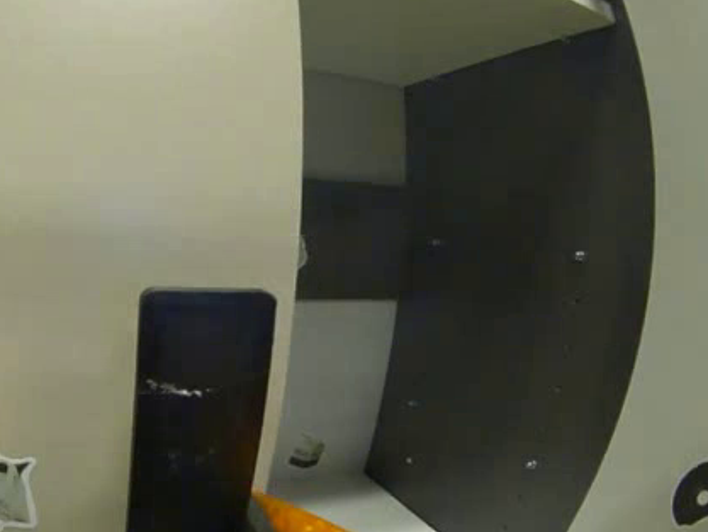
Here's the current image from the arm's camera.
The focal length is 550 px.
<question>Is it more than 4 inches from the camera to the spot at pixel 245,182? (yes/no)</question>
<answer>yes</answer>
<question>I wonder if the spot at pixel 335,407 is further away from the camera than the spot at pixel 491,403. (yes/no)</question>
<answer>yes</answer>
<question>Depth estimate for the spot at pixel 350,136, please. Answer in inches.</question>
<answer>about 20.1 inches</answer>
